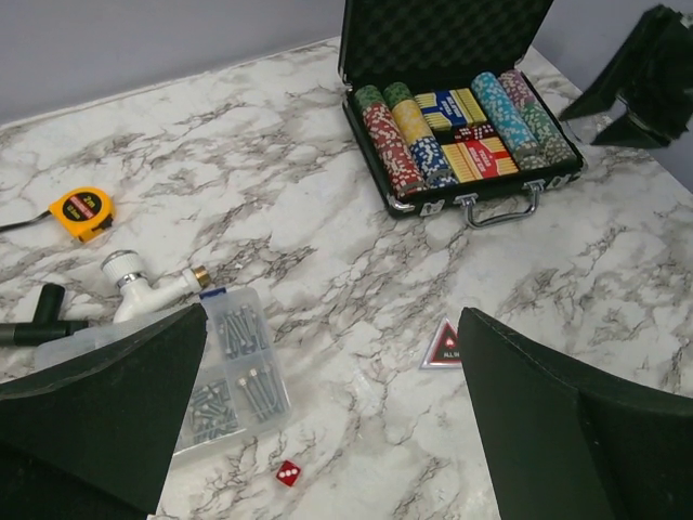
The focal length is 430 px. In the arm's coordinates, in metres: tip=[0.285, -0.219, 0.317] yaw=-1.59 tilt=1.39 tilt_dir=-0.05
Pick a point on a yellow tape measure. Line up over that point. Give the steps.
Yellow tape measure: at (85, 210)
Where the gripper would land: (298, 437)
Offset right in the image: about -0.248 m
Offset up in the image: about 0.226 m
Image right, in the arm's axes = (cos(yaw), sin(yaw)) = (cos(-1.59), sin(-1.59)) = (-0.019, -1.000)
Image up, in the arm's axes = (-sin(yaw), cos(yaw)) = (1.000, -0.019)
Move = offset right * image right + offset up * image up = -0.248 * (-0.019, -1.000) + 0.226 * (1.000, -0.019) = (0.231, 0.244) m
Target = tip + move = (0.285, -0.219) + (0.231, 0.244) = (0.516, 0.025) m
Distance to move = sqrt(0.231^2 + 0.244^2) = 0.336 m
Lined up before moving (within 0.02 m)? 0.336 >= 0.02, so no
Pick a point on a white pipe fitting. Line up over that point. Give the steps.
White pipe fitting: at (123, 268)
Where the gripper would land: (298, 437)
Offset right in the image: about -0.186 m
Offset up in the image: about 0.152 m
Image right, in the arm's axes = (cos(yaw), sin(yaw)) = (cos(-1.59), sin(-1.59)) = (-0.019, -1.000)
Image up, in the arm's axes = (-sin(yaw), cos(yaw)) = (1.000, -0.019)
Move = offset right * image right + offset up * image up = -0.186 * (-0.019, -1.000) + 0.152 * (1.000, -0.019) = (0.156, 0.183) m
Target = tip + move = (0.285, -0.219) + (0.156, 0.183) = (0.441, -0.036) m
Distance to move = sqrt(0.156^2 + 0.183^2) = 0.240 m
Lined up before moving (within 0.02 m)? 0.240 >= 0.02, so no
